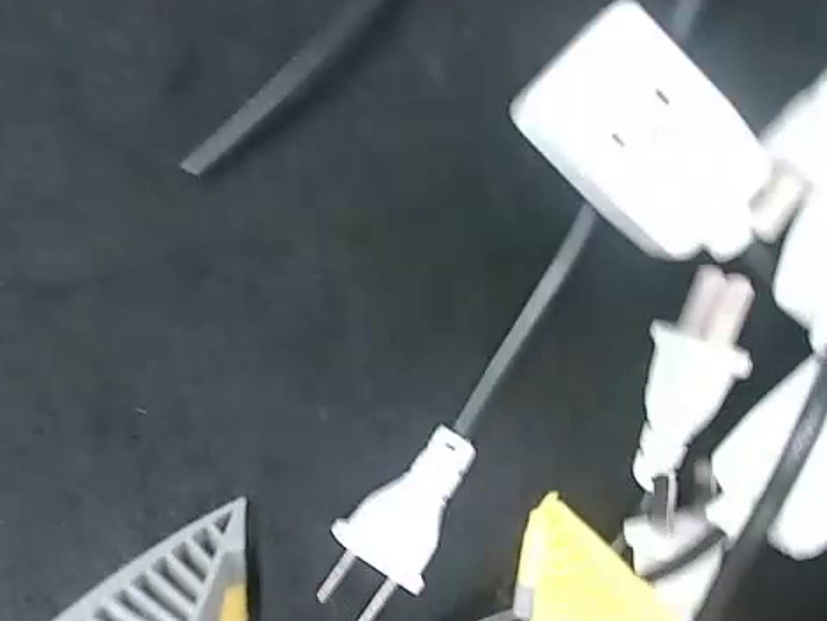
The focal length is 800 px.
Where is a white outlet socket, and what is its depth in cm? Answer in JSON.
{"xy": [639, 131], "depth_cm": 16.7}
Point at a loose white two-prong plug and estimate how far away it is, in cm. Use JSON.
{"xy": [394, 535], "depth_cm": 19.3}
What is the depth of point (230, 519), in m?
0.120
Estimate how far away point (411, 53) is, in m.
0.189
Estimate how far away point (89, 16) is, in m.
0.193
